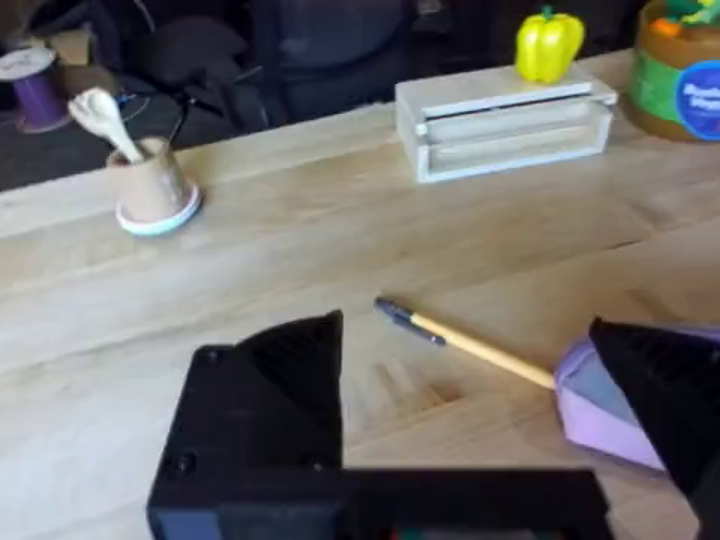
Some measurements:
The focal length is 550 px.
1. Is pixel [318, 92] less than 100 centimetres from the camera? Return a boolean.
false
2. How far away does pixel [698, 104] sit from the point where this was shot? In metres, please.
0.48
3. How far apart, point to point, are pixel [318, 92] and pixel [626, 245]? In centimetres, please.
107
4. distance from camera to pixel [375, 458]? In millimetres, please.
331
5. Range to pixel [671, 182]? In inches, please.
18
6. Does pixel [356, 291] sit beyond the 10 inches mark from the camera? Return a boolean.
true
